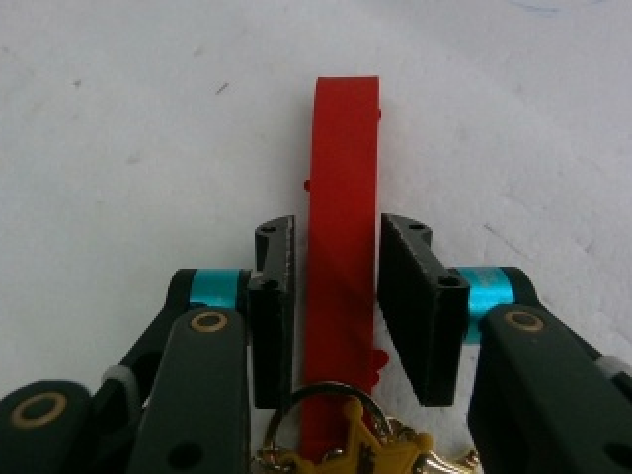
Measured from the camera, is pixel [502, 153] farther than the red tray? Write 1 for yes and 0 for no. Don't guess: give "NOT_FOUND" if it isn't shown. NOT_FOUND
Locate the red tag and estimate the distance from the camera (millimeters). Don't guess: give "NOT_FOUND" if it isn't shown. [344, 178], 95mm
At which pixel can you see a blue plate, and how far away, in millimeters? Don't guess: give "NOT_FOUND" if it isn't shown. NOT_FOUND
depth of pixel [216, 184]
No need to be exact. 116mm
